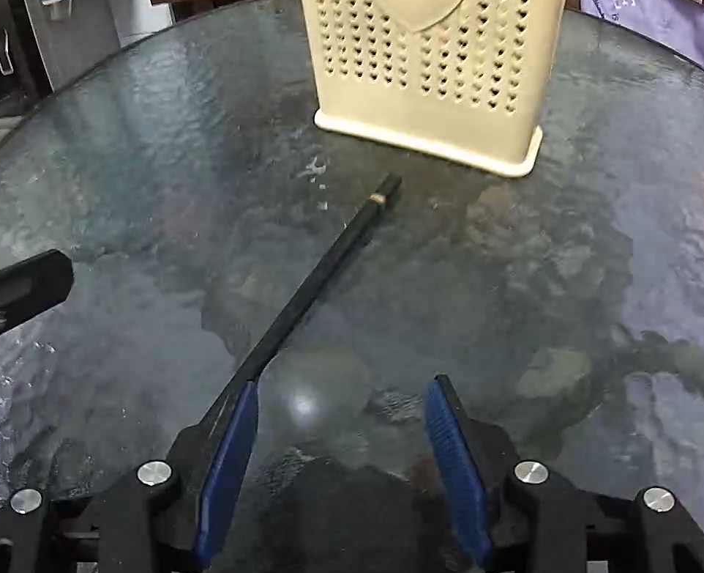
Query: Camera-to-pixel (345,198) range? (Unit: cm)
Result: 22.2 cm.
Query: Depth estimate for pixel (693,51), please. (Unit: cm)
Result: 48.0 cm.
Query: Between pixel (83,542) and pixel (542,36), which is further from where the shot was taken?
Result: Pixel (542,36).
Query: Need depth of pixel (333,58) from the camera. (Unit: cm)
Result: 22.6 cm.
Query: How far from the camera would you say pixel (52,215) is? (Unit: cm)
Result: 23.2 cm.
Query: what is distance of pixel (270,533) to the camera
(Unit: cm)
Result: 12.4 cm.
